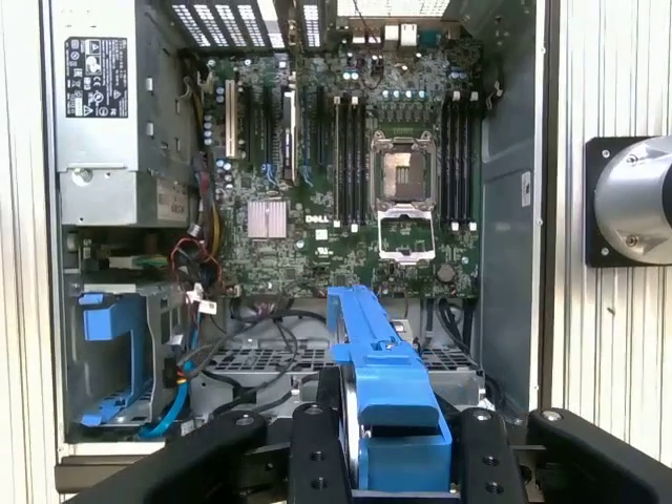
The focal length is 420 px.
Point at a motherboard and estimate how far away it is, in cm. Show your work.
Position in the image: (347, 177)
Edges: (214, 166), (479, 168)
Size in the image = sqrt((479 - 214)^2 + (168 - 166)^2) = 265 px
True size ≈ 30.9 cm
Depth = focal length * true size / size in the image = 420 * 30.9 / 265 = 49.0 cm
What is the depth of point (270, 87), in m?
0.482
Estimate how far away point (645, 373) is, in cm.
52.9
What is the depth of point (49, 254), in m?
0.340
